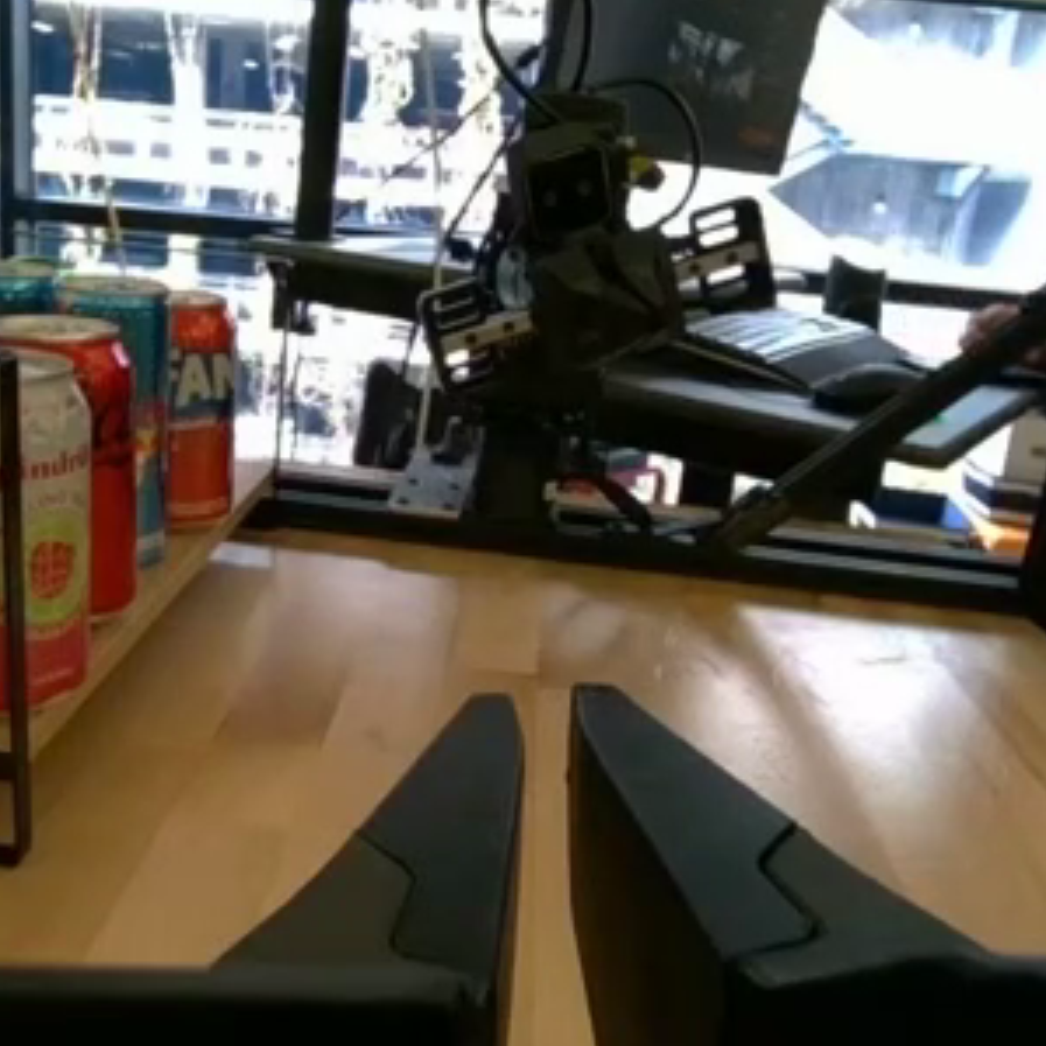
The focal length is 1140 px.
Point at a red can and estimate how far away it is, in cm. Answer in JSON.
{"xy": [204, 337], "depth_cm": 57.5}
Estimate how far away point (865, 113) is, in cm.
335.3
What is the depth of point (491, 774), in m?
0.08
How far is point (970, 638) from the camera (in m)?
0.69
